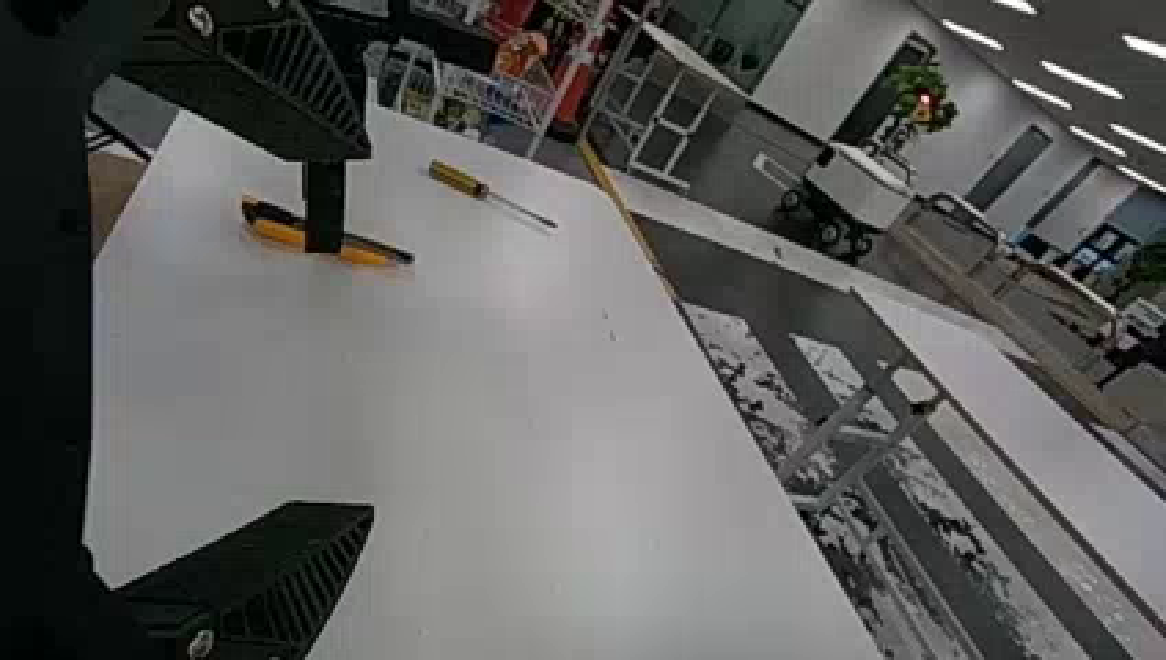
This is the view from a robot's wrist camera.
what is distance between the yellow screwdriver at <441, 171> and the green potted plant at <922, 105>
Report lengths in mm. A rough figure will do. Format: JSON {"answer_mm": 6895}
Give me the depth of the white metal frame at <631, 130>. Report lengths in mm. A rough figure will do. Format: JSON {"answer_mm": 4074}
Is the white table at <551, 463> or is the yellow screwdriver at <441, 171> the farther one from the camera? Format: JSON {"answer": "yellow screwdriver"}
